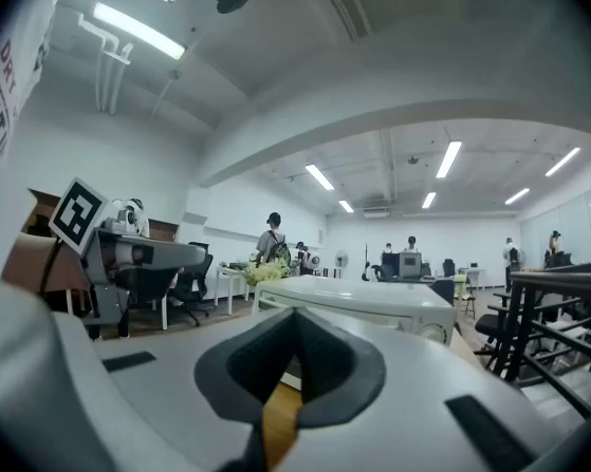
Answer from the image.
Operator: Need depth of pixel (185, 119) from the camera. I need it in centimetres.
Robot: ~191.2 cm
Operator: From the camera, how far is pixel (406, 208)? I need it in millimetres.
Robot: ~4686 mm
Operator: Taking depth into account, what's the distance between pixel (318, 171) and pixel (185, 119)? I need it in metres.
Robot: ~2.506 m
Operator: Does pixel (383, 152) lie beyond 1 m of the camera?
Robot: yes
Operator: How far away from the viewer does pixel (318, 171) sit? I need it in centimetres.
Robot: ~289.6 cm
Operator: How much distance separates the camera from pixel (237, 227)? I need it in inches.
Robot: ~124.7 in
